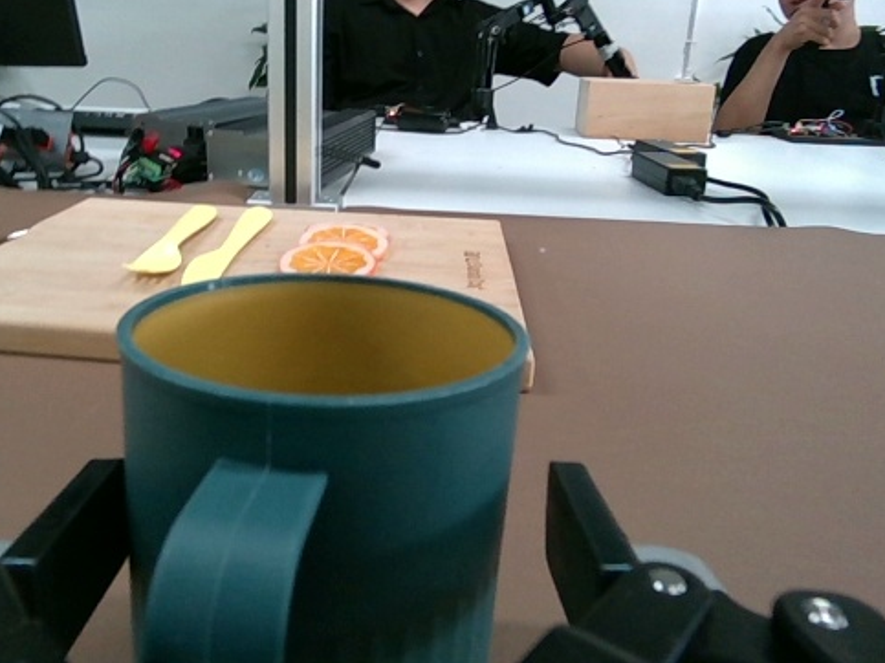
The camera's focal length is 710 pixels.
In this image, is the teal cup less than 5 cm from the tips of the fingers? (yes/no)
No.
